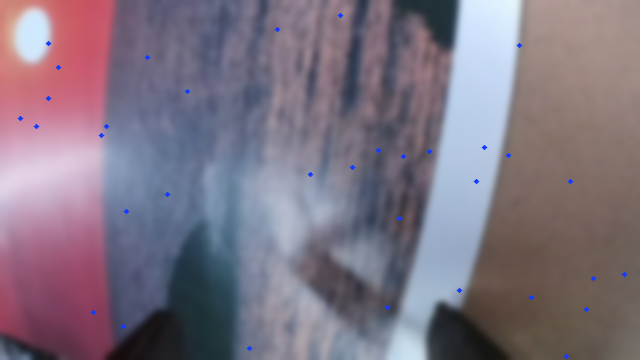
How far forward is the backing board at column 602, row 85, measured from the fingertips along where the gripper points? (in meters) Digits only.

0.010

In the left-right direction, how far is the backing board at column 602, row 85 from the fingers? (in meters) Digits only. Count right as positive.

0.070

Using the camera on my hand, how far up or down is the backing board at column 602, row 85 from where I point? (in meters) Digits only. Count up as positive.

0.065

